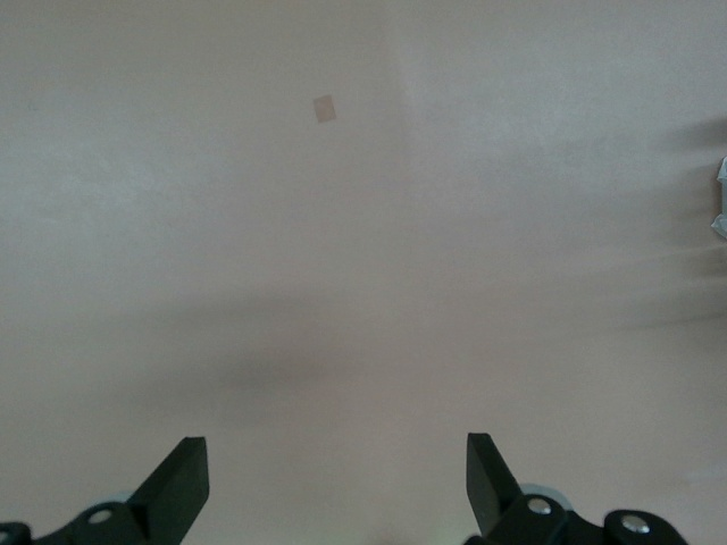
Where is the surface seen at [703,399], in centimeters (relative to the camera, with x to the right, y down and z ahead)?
(45.9, 16.6, 59.5)

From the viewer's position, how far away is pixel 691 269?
22.24 inches

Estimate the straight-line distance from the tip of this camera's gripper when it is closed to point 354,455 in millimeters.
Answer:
501

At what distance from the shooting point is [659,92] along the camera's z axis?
52.9cm

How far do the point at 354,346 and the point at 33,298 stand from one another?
1.472ft

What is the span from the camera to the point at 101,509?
0.347 feet

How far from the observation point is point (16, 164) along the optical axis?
57.1cm

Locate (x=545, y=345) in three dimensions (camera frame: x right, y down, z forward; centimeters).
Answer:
(24.0, 9.2, 58.9)

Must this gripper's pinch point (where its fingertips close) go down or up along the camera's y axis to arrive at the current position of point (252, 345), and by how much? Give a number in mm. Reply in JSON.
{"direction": "down", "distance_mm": 31}

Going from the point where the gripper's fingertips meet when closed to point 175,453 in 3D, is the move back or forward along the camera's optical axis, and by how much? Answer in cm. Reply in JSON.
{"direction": "back", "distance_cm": 2.4}

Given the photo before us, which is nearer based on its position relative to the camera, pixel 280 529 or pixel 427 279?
pixel 427 279

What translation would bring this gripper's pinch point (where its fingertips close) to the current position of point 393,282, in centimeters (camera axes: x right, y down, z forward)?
(4.5, -5.6, 41.7)

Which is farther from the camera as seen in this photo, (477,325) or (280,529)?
(280,529)

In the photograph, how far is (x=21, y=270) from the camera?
0.595m

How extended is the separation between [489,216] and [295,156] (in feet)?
0.845

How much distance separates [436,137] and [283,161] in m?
0.195

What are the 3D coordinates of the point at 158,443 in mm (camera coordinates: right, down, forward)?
(-302, 241, 633)

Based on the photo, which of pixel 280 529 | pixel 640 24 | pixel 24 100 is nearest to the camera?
pixel 640 24

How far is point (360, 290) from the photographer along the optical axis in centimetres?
58.5

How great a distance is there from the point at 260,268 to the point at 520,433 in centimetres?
42.4

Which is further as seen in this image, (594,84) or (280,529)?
(280,529)

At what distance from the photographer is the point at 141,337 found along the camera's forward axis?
606 millimetres

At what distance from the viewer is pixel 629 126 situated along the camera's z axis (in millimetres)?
537

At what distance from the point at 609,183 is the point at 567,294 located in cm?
14.9

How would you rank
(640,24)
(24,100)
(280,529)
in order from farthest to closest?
(280,529), (24,100), (640,24)

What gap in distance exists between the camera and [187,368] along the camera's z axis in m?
0.612

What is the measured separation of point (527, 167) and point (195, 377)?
0.525 metres
